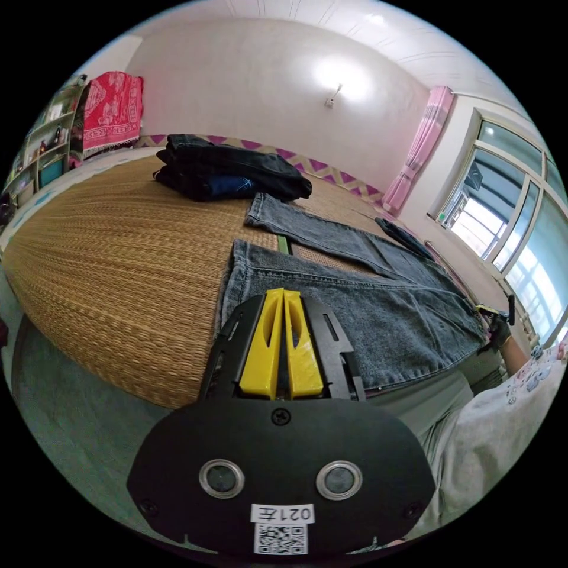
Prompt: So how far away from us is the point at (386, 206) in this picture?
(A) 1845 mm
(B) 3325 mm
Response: A

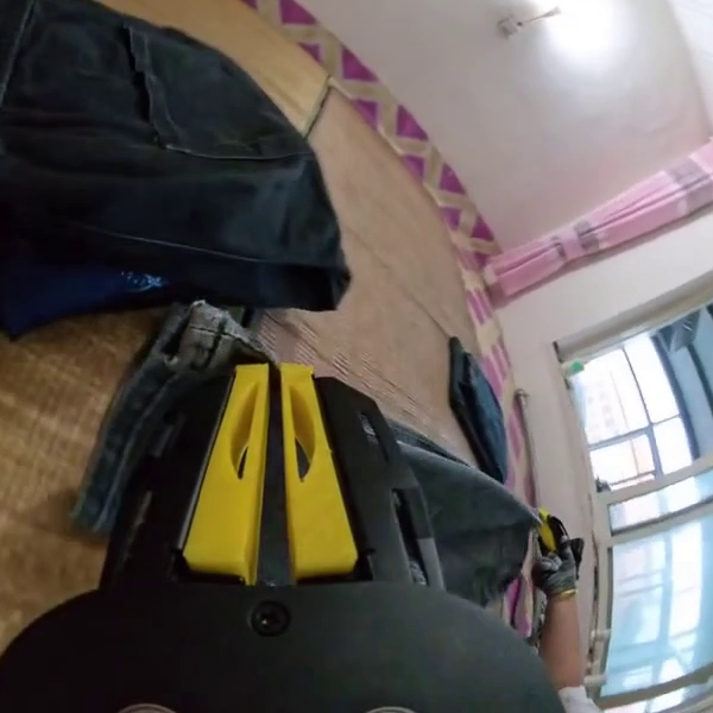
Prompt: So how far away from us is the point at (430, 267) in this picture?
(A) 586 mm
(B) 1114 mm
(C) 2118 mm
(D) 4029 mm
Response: B

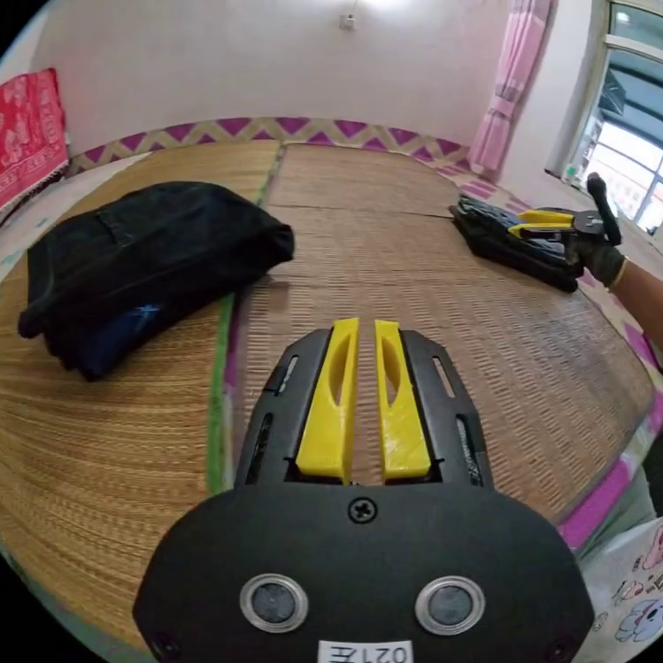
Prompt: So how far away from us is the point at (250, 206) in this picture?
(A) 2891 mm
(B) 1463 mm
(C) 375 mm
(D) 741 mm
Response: C

